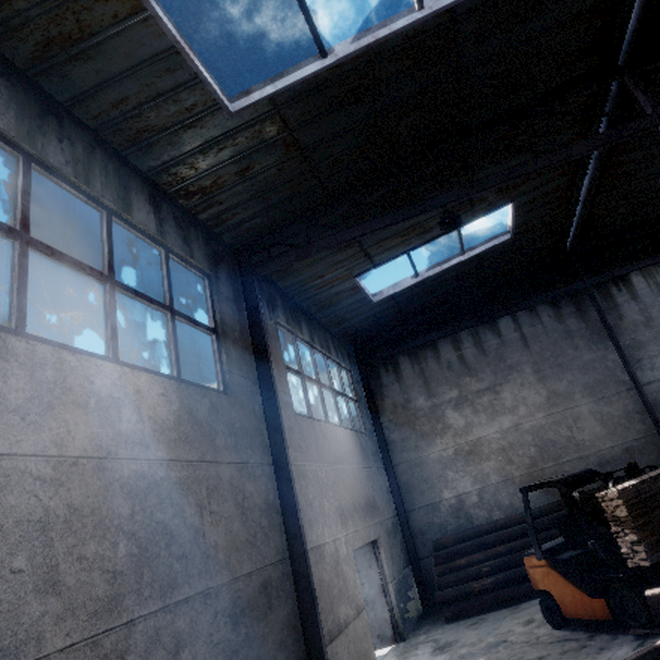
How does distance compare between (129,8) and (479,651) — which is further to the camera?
(479,651)

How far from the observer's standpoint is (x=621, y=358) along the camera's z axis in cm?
1378

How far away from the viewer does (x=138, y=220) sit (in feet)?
21.5

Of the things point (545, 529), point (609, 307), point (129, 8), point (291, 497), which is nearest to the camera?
point (129, 8)

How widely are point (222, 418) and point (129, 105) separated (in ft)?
13.8

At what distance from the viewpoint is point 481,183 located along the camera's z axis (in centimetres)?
812

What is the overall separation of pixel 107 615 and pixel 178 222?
515cm

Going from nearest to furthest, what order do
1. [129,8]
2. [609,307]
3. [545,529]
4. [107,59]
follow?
[129,8] < [107,59] < [545,529] < [609,307]

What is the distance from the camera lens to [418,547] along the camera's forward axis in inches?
572

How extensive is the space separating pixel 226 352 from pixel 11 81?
4231mm

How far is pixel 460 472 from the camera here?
576 inches

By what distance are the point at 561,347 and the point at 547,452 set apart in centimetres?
323

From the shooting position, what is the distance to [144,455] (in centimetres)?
529

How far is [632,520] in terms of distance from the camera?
647 cm

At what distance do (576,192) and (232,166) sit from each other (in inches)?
365

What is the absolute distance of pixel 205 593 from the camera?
18.2ft

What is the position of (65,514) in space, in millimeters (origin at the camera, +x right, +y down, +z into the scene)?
(-2051, 1418, 4237)

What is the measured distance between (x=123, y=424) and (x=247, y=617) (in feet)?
9.23

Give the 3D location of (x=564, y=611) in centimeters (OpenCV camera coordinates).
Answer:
(418, 492, 851)

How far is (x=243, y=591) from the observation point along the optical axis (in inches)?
243

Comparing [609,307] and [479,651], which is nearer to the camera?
[479,651]

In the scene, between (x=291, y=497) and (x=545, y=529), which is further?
(x=545, y=529)

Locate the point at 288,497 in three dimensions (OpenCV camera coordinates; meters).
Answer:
(-0.59, 2.53, 7.80)
